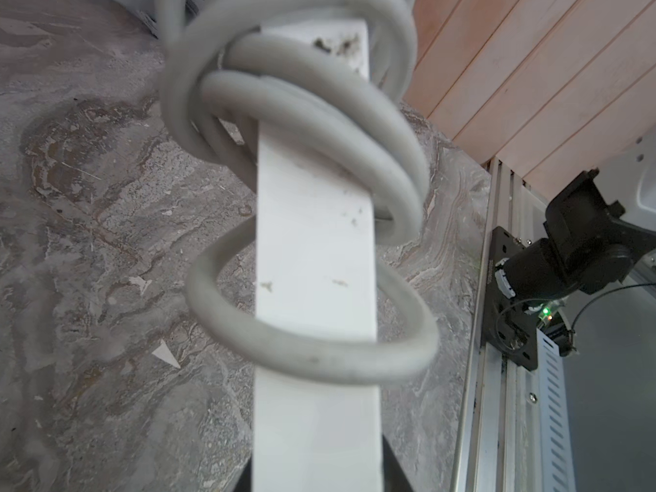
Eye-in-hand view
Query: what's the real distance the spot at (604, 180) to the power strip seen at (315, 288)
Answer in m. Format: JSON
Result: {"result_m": 0.37}
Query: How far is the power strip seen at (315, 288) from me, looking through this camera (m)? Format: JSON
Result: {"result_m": 0.06}
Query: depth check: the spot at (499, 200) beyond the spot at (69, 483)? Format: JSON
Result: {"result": true}
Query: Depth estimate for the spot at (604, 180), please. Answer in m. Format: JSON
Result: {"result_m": 0.31}
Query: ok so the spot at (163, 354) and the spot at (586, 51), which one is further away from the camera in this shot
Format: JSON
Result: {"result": "spot at (586, 51)"}
